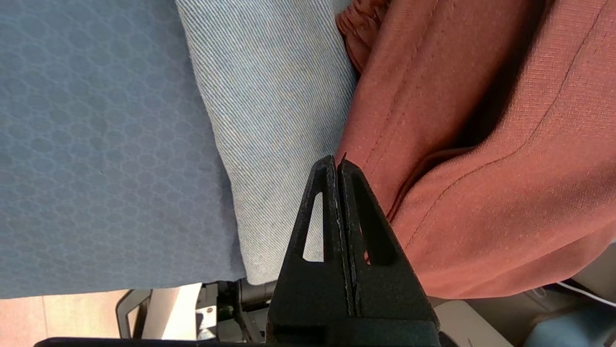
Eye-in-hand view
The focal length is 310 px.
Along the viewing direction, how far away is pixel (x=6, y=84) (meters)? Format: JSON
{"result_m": 0.118}
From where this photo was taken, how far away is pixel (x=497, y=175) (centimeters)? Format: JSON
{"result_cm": 15.8}
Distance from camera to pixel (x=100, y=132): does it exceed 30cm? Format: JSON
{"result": false}
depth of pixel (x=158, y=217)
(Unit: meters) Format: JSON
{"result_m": 0.167}
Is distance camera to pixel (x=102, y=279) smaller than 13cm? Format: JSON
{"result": false}
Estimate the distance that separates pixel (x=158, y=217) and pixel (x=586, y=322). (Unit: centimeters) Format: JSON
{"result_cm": 147.8}
